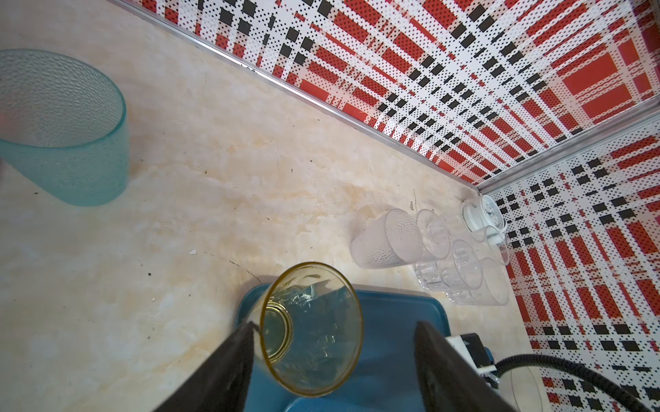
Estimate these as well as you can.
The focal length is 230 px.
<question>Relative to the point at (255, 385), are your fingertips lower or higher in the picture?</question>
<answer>Higher</answer>
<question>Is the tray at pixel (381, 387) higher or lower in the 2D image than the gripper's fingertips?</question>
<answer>Lower</answer>
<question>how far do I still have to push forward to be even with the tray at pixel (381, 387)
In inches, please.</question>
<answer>4.7 inches</answer>
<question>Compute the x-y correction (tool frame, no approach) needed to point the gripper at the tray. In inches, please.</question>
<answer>Right by 2.7 inches and down by 10.9 inches</answer>
